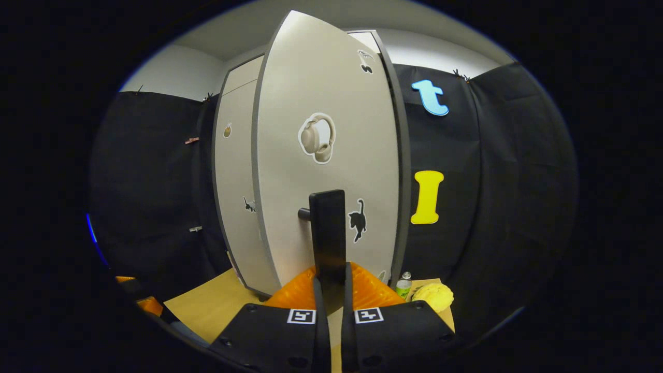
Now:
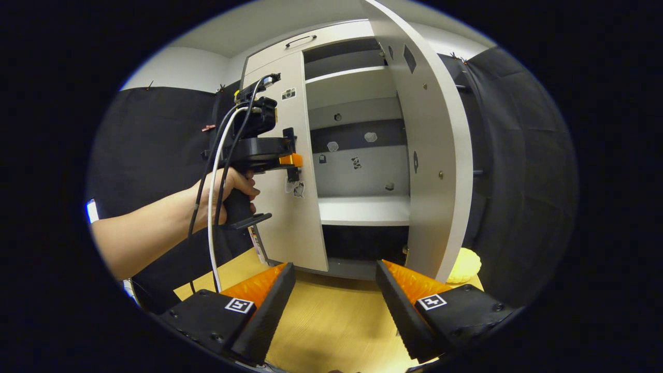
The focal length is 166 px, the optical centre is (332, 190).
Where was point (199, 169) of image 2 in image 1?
[182, 184]
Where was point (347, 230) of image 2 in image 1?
hidden
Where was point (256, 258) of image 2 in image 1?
[236, 280]
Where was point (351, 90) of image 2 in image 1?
hidden
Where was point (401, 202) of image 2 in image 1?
hidden
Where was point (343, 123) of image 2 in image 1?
hidden
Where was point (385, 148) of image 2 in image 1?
hidden
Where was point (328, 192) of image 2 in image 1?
hidden
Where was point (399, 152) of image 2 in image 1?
hidden
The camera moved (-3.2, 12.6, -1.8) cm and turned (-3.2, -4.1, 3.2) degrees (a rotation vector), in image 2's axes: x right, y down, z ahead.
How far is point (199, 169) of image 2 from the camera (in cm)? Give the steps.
In image 1: (182, 184)
Lens distortion: too large to triangulate
Estimated depth ≈ 91.0 cm
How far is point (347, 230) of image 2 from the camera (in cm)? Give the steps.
In image 1: hidden, so can't triangulate
Estimated depth ≈ 72.6 cm
